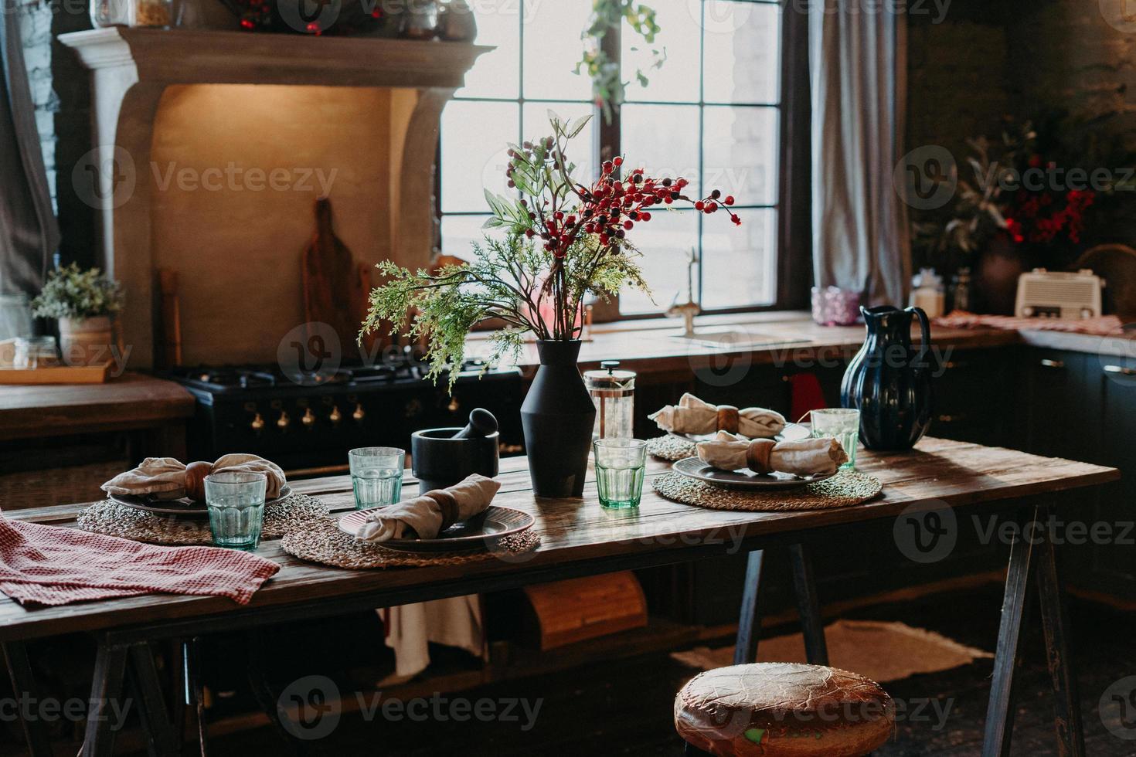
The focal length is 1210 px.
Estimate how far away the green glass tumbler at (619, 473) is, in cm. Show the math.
Edge pixels: (619, 438), (619, 509)
Physical span ≈ 12.0 cm
Apparent span = 509 - 438 = 71 px
Depth = focal length * physical span / apparent span = 1210 * 12.0 / 71 = 204.5 cm
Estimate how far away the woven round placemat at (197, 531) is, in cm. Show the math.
Edge pixels: (78, 523), (328, 515)
Physical span ≈ 39.7 cm
Apparent span = sqrt((328 - 78)^2 + (523 - 515)^2) = 250 px
Depth = focal length * physical span / apparent span = 1210 * 39.7 / 250 = 192.1 cm
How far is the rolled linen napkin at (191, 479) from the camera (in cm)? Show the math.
Edge pixels: (100, 486), (287, 480)
Physical span ≈ 30.3 cm
Apparent span = sqrt((287 - 100)^2 + (486 - 480)^2) = 187 px
Depth = focal length * physical span / apparent span = 1210 * 30.3 / 187 = 196.1 cm
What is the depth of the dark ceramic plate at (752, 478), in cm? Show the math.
Edge pixels: (674, 462), (825, 479)
Physical span ≈ 27.4 cm
Apparent span = sqrt((825 - 674)^2 + (479 - 462)^2) = 152 px
Depth = focal length * physical span / apparent span = 1210 * 27.4 / 152 = 218.1 cm
